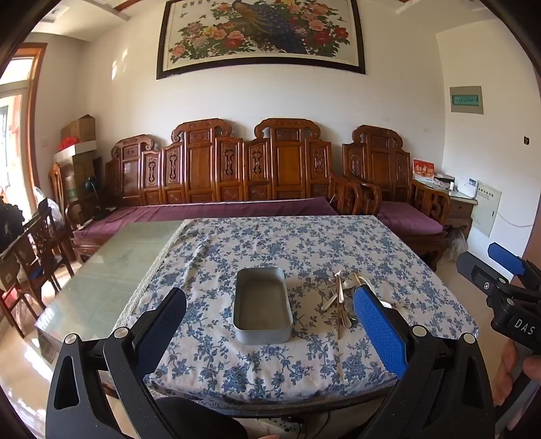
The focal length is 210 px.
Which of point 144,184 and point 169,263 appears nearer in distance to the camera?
point 169,263

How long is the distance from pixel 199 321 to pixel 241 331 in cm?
13.5

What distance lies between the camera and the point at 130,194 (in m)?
1.59

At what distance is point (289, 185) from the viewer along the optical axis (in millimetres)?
1601

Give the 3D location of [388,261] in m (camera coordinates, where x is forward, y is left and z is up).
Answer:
(0.649, -0.421, -0.112)

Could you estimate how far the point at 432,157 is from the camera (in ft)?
5.12

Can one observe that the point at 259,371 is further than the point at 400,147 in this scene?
No

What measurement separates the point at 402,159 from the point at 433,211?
1.881 feet

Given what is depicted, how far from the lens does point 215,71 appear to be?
1303 mm

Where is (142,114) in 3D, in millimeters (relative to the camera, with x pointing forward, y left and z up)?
(1402, 1158, 1046)

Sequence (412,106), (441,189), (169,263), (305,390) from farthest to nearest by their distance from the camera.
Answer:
(412,106) > (441,189) > (169,263) > (305,390)

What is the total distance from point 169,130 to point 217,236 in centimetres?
128.6

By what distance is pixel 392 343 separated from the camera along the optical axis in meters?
0.07

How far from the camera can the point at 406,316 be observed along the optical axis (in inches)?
16.53

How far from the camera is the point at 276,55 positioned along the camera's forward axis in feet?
4.08

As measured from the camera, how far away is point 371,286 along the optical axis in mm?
542

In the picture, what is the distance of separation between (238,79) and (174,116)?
2.031 feet

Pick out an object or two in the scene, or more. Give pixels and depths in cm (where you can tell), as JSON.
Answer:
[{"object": "blue-flowered tablecloth", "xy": [271, 250], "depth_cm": 73.5}, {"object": "carved wooden sofa", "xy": [220, 176], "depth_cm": 157.8}, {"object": "empty grey metal tin", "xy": [262, 306], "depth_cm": 49.5}, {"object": "glass-topped table", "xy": [112, 270]}]
